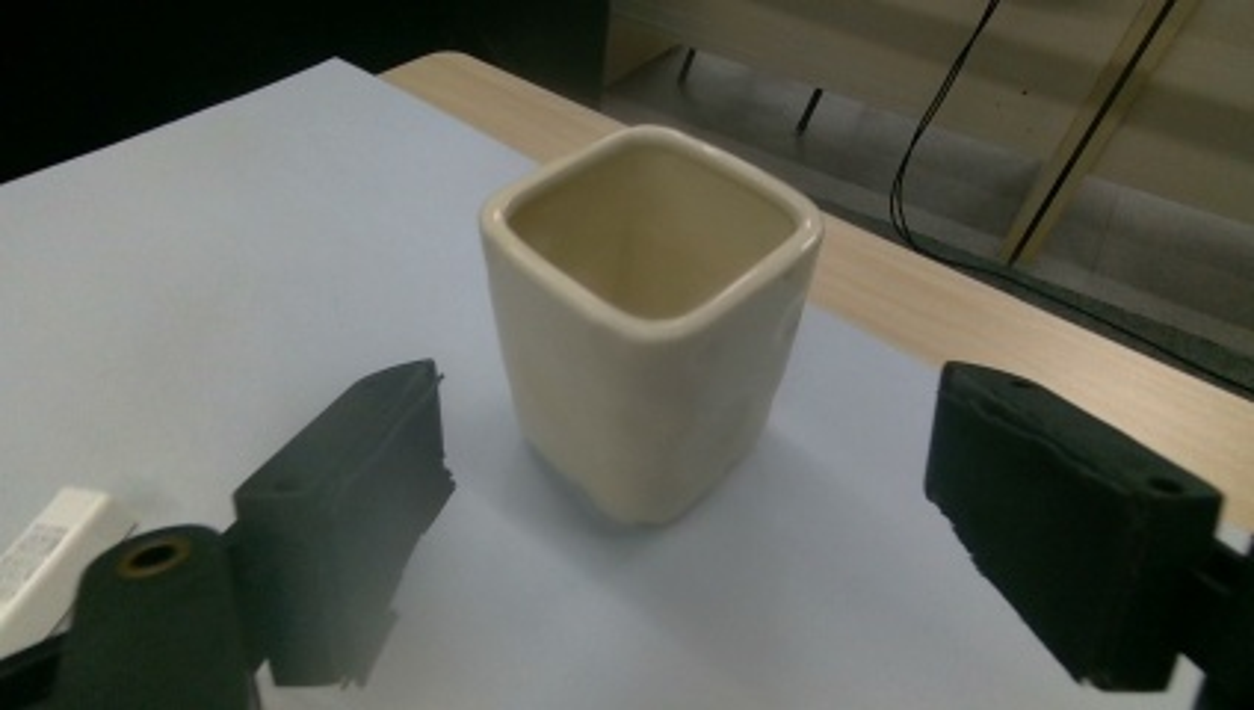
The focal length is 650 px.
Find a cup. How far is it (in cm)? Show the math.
Pixel: (652, 244)
Endpoints: (566, 476), (688, 136)
Span in the image = sqrt((688 - 566)**2 + (476 - 136)**2) = 361 px
Physical span ~ 12.4 cm
Distance from the camera = focal length * physical span / span in the image = 650 * 12.4 / 361 = 22.3 cm
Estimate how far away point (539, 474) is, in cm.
25.0
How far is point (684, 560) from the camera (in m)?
0.227
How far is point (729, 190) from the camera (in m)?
0.206
